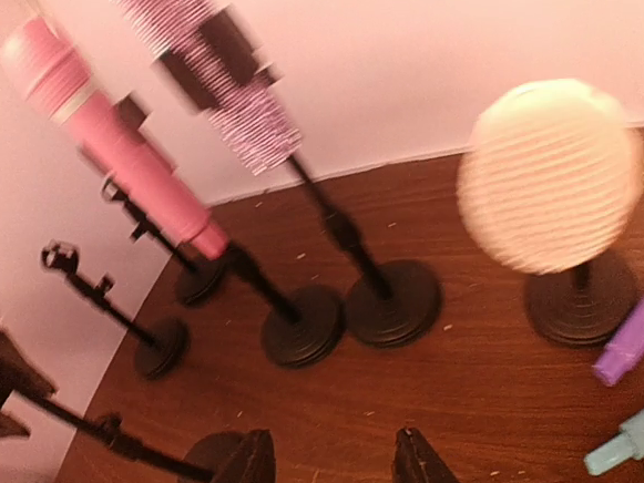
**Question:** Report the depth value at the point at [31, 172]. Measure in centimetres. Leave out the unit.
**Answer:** 55.6

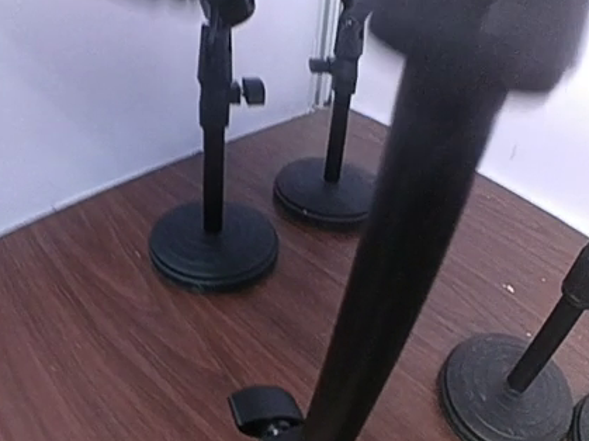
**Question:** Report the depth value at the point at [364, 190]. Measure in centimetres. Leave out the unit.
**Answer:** 48.3

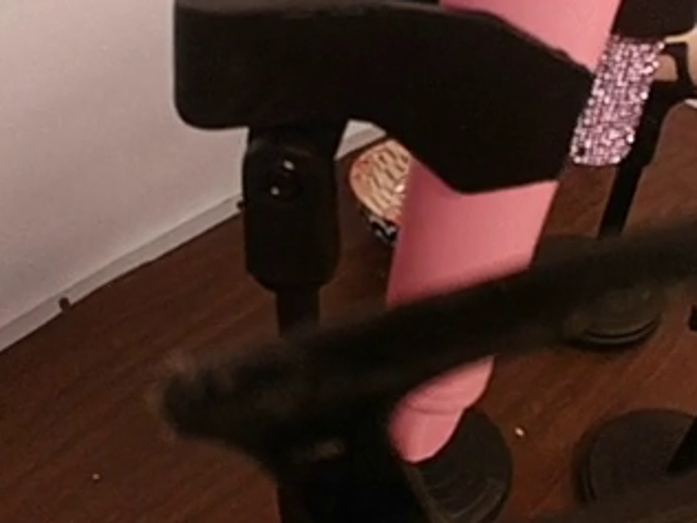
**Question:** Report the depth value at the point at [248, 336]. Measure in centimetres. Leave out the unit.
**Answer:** 49.4

